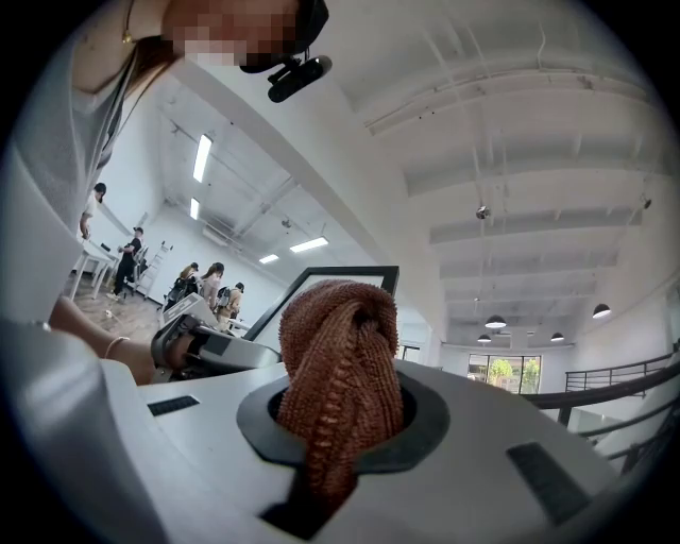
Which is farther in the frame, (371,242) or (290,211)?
(290,211)

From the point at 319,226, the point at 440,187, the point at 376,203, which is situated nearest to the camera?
the point at 376,203

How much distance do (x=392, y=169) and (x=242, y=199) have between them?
3.578m

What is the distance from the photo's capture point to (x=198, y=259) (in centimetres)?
444.3

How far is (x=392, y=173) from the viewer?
6.815 feet

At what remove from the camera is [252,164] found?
2.526 m

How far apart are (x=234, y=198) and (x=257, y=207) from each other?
70.8cm

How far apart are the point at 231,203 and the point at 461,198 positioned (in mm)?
5398

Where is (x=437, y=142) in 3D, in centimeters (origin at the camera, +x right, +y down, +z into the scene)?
(128.1, -180.3, 164.9)

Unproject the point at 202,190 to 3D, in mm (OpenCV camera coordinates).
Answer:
(-3930, -2345, 3333)

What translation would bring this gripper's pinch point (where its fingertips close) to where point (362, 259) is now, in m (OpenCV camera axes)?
(0.596, -0.503, 4.726)

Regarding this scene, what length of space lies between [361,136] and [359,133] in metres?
0.045

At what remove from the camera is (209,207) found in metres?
3.987

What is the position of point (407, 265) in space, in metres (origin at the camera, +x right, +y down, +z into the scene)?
(1.005, -0.150, 2.426)

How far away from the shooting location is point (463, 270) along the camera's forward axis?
3.922 metres

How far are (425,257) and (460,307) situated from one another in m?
3.669

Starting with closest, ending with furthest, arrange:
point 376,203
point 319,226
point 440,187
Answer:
point 376,203, point 440,187, point 319,226

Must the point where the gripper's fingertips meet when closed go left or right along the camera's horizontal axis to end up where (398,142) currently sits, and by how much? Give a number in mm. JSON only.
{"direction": "right", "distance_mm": 788}

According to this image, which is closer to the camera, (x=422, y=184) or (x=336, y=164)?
(x=336, y=164)

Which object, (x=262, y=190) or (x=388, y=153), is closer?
(x=388, y=153)

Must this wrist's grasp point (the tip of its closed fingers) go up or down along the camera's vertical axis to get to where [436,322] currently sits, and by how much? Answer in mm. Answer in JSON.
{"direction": "down", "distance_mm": 1386}

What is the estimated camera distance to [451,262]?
12.719 feet

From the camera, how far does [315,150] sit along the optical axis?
1.086 metres

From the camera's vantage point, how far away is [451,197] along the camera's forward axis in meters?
2.394

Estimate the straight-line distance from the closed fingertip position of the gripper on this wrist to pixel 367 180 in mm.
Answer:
1862

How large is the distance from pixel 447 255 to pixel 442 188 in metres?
2.093

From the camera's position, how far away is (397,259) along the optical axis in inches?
84.55
